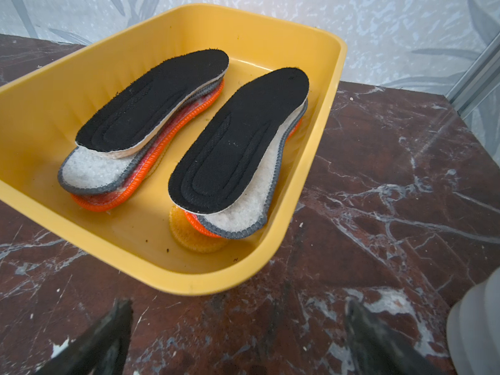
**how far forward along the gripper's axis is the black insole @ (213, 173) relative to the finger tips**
10 cm

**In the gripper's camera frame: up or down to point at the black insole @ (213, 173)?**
Up

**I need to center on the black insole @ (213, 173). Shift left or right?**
Left

